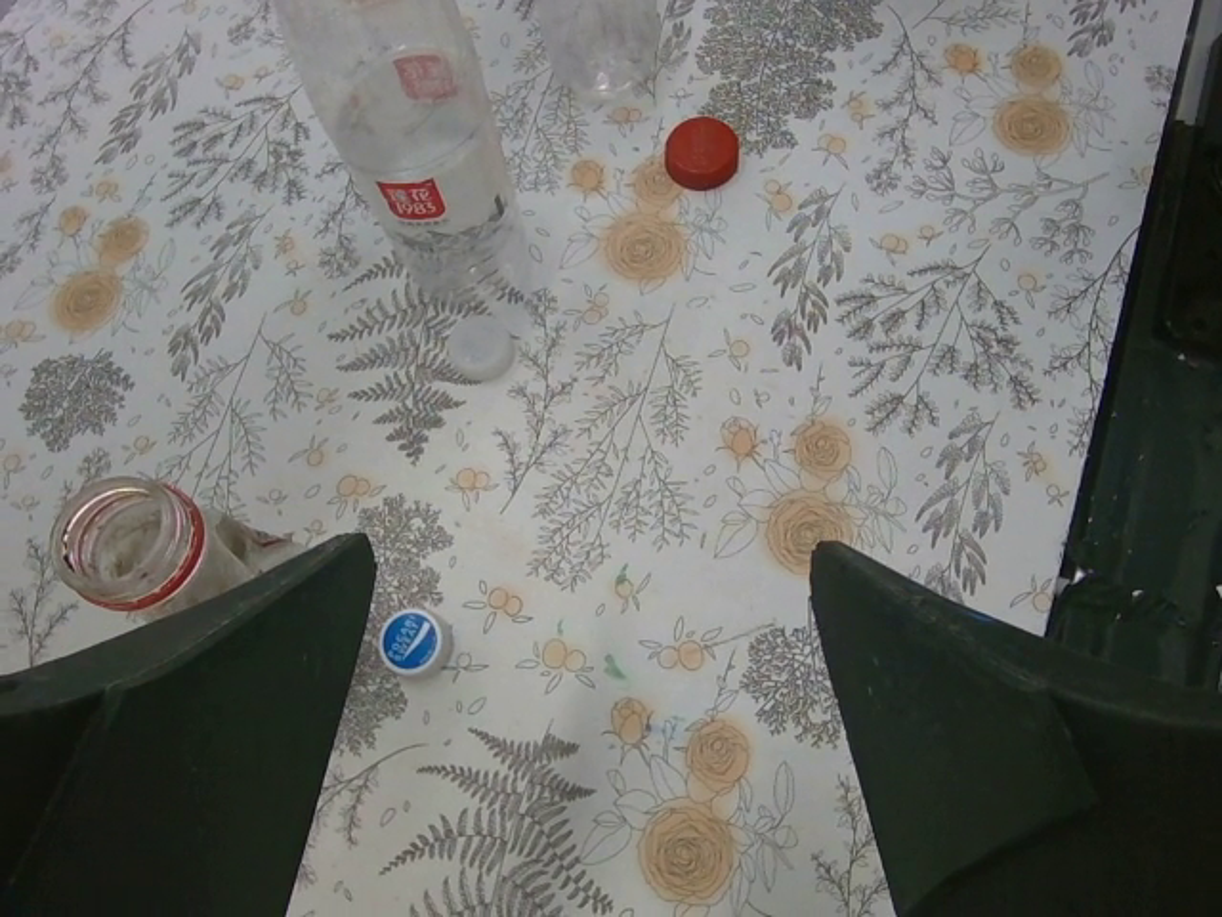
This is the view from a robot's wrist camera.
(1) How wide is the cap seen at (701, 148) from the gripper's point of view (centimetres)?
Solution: Approximately 3.9 cm.
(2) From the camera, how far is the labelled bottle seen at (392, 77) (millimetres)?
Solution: Depth: 263 mm.
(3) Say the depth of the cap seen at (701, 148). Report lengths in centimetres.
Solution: 40.0 cm.
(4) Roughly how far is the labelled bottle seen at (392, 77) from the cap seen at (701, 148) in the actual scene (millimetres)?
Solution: About 190 mm.
